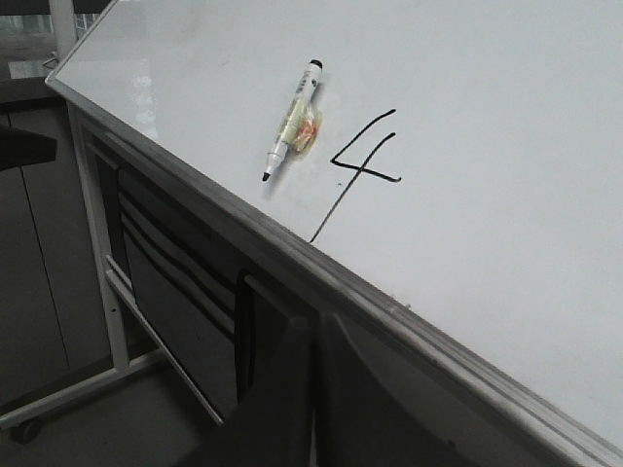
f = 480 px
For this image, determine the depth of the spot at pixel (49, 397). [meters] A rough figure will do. I'd say 1.21 m.
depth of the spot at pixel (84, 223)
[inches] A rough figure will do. About 42 in.
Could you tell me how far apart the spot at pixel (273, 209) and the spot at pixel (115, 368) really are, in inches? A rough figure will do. Straight line: 43 in.
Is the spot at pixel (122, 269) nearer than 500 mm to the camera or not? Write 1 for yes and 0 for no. 0
